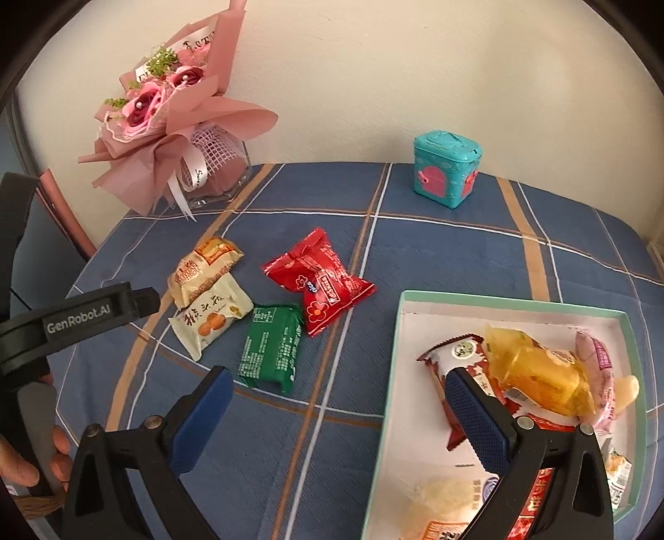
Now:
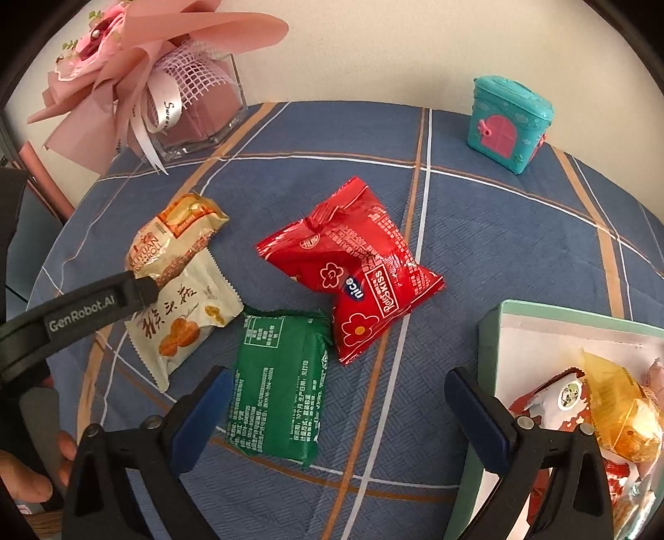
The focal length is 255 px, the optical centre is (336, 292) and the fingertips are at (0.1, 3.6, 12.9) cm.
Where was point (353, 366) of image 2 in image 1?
[317, 337]
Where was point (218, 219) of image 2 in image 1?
[236, 254]
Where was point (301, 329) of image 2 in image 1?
[285, 313]
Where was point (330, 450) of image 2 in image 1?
[301, 387]
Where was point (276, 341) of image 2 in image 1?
[271, 319]
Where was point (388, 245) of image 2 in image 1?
[331, 264]
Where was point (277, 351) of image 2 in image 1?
[271, 324]
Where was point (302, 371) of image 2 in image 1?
[284, 332]
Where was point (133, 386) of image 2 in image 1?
[171, 361]
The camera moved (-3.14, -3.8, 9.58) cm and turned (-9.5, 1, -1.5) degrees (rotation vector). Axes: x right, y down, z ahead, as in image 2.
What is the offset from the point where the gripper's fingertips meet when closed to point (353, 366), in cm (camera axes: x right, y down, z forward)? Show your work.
Same point in image 1: (317, 337)
Lens distortion: small
Without the rotation = (317, 337) rotated by (9.5, -1, 1.5) degrees = (312, 294)
Shift in y = 294 - 366 = -72 px
Pixels from centre = 294 - 292 = 2 px
Depth = (focal length × move down - pixels from centre × move ahead) / shift = (255 × (-3.8) - 2 × 9.58) / (-72) = (-969 - 19.16) / (-72) = -988.16 / (-72) = 13.7 cm
Right of the camera ≈ 1.0 cm
Down from the camera ≈ 4.1 cm
Offset = (right, down, depth) - fingertips = (1.0, 4.1, 13.7) - (0.1, 3.6, 12.9) = (0.9, 0.5, 0.8) cm
Would the fingertips close on that exact spot? maybe
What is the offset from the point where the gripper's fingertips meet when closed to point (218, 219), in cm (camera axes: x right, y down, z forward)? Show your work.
Same point in image 1: (236, 254)
Lens distortion: too large to triangulate
Depth ≈ 16.8 cm
Right of the camera ≈ -8.7 cm
Down from the camera ≈ -5.4 cm
Offset = (right, down, depth) - fingertips = (-8.7, -5.4, 16.8) - (0.1, 3.6, 12.9) = (-8.8, -9.0, 3.9) cm
Would the fingertips close on that exact spot? no
